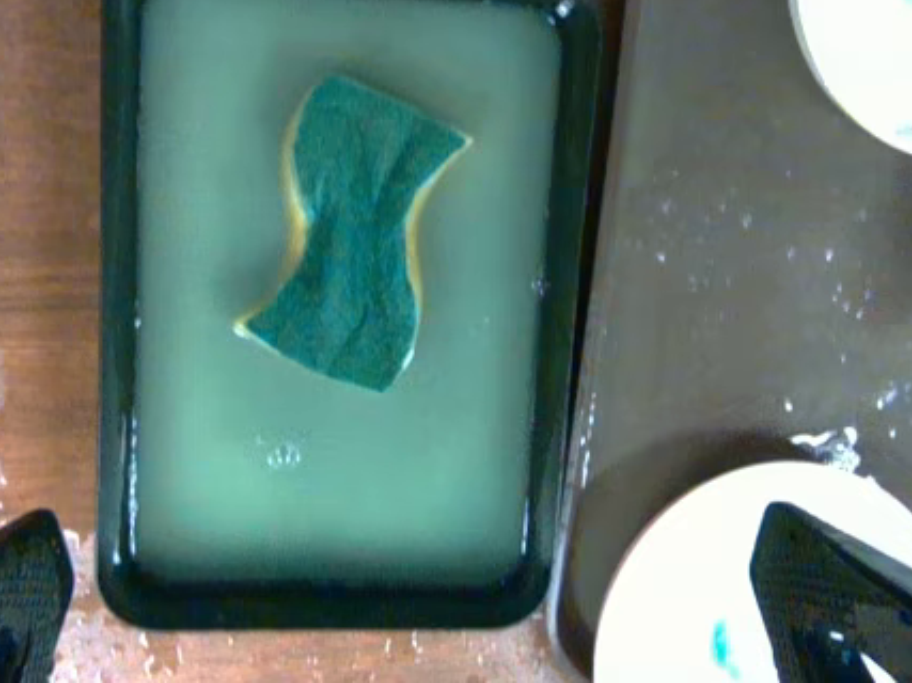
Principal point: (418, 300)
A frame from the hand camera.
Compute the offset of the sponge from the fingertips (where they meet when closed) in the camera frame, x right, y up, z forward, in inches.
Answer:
(-1.1, 2.5, 8.2)
